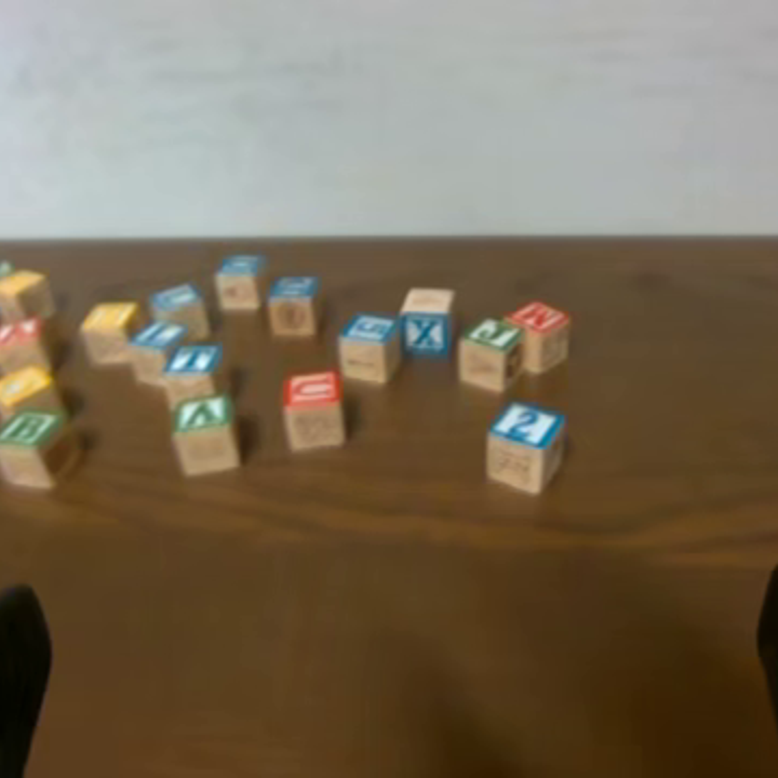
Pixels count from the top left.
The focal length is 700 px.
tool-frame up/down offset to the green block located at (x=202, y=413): Down 0.097 m
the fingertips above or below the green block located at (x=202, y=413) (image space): Below
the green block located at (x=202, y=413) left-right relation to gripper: Left
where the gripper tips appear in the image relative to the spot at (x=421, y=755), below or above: Above
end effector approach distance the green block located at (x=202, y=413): 0.260 m
